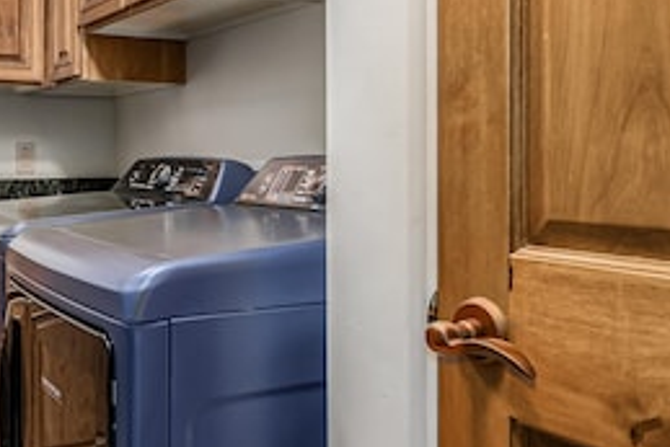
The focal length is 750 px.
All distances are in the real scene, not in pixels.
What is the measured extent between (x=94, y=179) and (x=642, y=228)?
272 centimetres

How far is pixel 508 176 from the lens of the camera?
81 cm

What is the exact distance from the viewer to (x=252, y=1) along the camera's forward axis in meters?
2.01

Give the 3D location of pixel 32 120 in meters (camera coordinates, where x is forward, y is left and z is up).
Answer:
(2.90, 1.25, 0.43)

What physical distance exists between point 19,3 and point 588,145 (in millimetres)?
2265

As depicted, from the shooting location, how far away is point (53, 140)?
9.74ft

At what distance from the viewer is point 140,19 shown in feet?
7.20

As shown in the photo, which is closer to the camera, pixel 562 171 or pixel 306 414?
pixel 562 171

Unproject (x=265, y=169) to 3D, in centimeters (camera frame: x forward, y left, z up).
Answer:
(200, 20, 15)

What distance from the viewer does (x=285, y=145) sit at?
2133mm

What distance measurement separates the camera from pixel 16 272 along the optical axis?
138 centimetres

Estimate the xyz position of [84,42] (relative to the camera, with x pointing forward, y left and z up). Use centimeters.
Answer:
(236, 84, 61)

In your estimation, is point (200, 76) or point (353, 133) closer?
point (353, 133)

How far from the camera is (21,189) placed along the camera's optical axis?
2.88 meters

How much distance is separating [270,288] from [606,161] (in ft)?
1.90

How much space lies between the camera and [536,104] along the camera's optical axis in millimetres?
783

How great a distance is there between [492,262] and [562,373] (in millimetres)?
126

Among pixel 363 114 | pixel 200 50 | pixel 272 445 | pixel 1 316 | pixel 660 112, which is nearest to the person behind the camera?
pixel 660 112

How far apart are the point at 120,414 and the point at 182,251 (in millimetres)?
263

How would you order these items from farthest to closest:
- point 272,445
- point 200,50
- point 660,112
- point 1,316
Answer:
1. point 200,50
2. point 1,316
3. point 272,445
4. point 660,112

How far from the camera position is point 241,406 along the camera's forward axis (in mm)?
1153

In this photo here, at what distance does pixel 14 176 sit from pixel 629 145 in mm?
2662

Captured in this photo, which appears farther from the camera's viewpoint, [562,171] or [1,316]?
[1,316]
